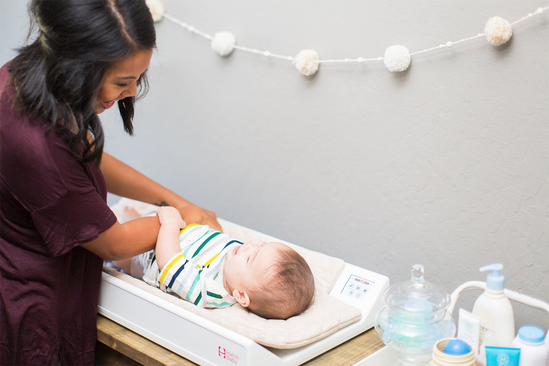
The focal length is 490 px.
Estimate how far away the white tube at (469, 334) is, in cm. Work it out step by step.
Edges: (459, 308), (477, 355)
Actual span ≈ 9.7 cm
Apparent span = √((477 - 459)² + (355 - 308)²) = 50 px
Distance from the camera = focal length × actual span / apparent span = 490 × 9.7 / 50 = 95.1 cm
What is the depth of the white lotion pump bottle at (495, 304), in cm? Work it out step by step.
Edges: (483, 266), (500, 346)
Actual span ≈ 15.5 cm
Apparent span = √((500 - 483)² + (346 - 266)²) = 82 px
Distance from the camera = focal length × actual span / apparent span = 490 × 15.5 / 82 = 92.6 cm
